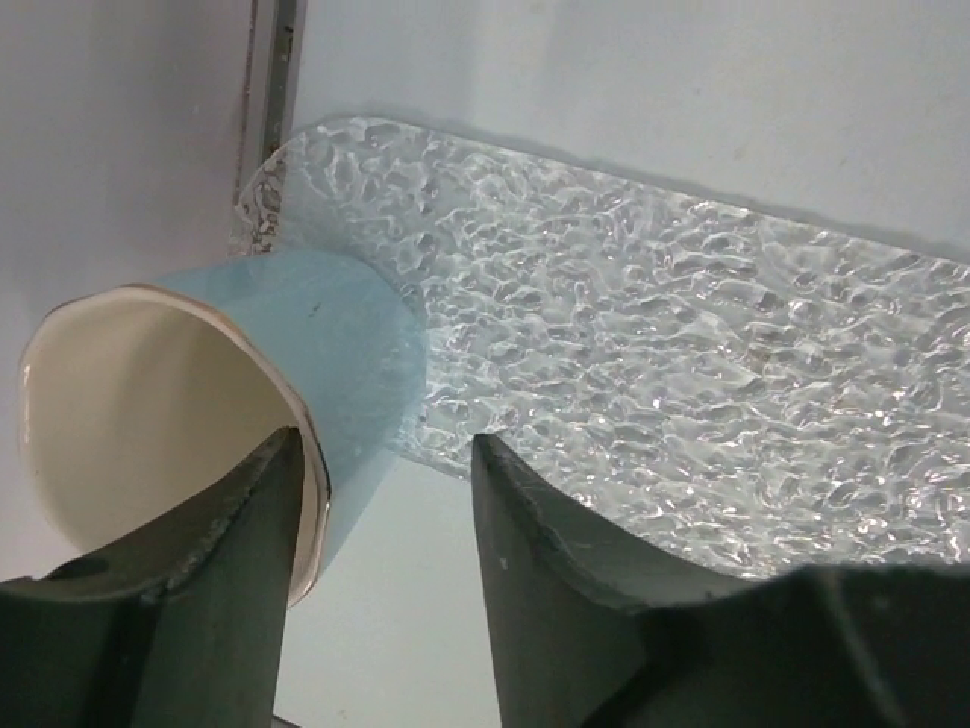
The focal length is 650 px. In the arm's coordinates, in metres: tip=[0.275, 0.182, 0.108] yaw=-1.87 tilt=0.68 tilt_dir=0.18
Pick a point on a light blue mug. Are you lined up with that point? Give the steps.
Light blue mug: pixel (265, 342)
Spot straight below the gripper: (385, 448)
Gap right in the picture ≈ -0.017 m
Gap up in the picture ≈ 0.028 m
Picture right, in the arm's axes = (cos(yaw), sin(yaw)) = (cos(-1.87), sin(-1.87)) = (-0.295, -0.956)
Picture up, in the arm's axes = (-sin(yaw), cos(yaw)) = (0.956, -0.295)
Move = gap right · picture right + gap up · picture up = -0.017 · (-0.295, -0.956) + 0.028 · (0.956, -0.295) = (0.032, 0.008) m
Goal = tip + move = (0.275, 0.182) + (0.032, 0.008) = (0.307, 0.190) m
Distance to move = √(0.032² + 0.008²) = 0.033 m
Lined up (within 0.02 m)? 0.033 ≥ 0.02, so no
